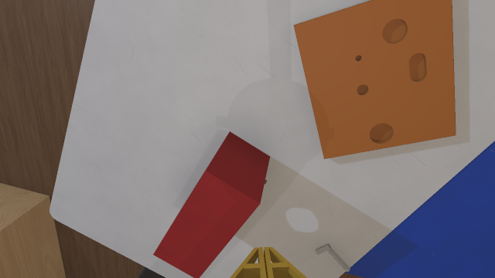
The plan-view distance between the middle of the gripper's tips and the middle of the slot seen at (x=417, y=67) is 0.118 m.
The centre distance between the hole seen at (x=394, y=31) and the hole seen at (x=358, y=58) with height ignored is 0.030 m.
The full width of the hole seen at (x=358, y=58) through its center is 0.005 m.
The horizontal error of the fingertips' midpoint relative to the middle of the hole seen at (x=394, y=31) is 0.117 m.
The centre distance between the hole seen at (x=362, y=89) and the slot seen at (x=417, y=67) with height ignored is 0.042 m.
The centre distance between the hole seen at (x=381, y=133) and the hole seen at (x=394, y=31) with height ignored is 0.082 m.
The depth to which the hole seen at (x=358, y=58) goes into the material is 0.007 m.
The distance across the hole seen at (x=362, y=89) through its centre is 0.009 m.
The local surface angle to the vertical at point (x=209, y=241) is 90°.
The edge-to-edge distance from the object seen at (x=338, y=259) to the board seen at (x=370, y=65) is 0.110 m.
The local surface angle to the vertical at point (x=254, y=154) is 0°.
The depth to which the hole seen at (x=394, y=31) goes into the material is 0.004 m.
